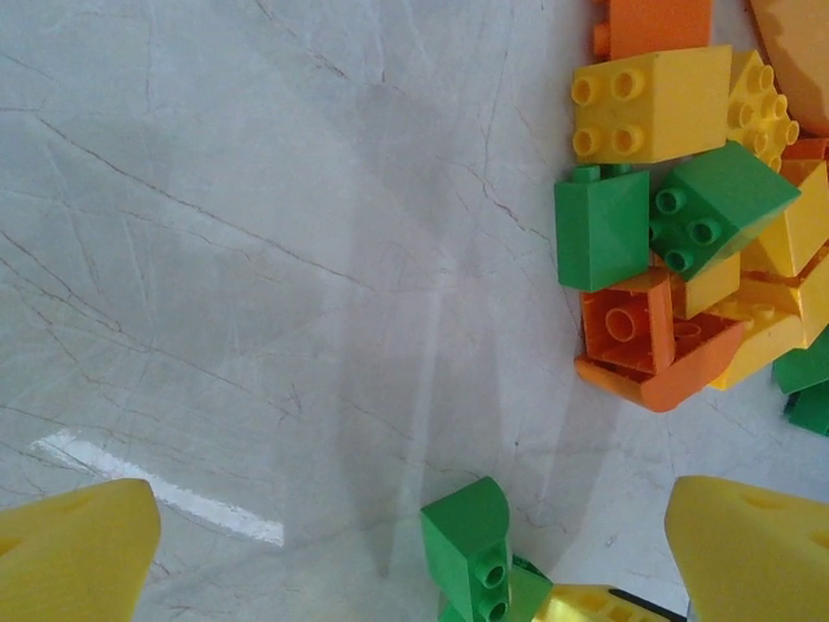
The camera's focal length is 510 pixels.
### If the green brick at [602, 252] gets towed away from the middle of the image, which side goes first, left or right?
right

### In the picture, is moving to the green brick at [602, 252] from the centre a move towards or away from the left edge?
away from

